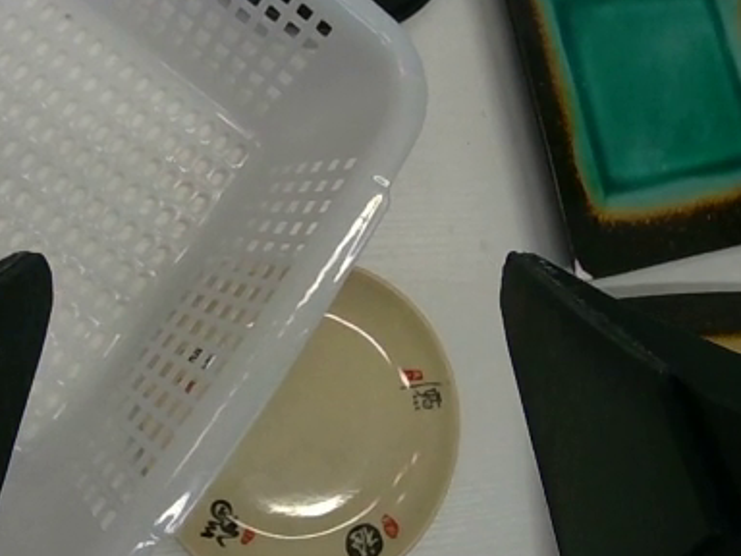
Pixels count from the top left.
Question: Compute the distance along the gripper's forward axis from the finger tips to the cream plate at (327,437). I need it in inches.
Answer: 2.0

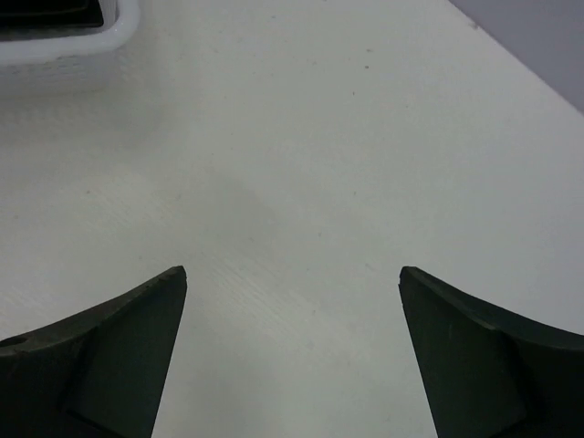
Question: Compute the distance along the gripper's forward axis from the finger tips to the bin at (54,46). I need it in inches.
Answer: 6.7

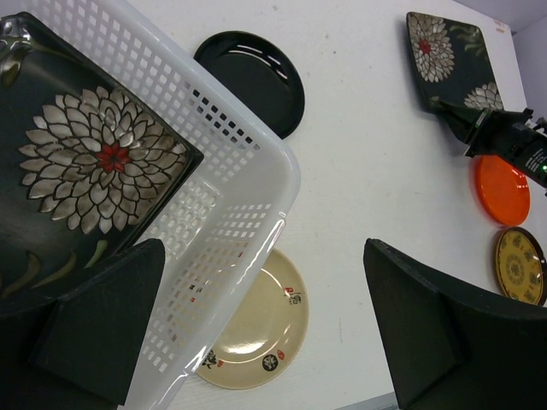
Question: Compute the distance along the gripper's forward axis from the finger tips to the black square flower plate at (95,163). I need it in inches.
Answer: 5.2

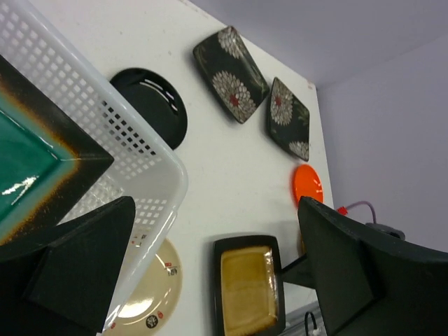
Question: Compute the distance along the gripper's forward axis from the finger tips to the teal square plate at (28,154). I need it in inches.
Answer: 4.7

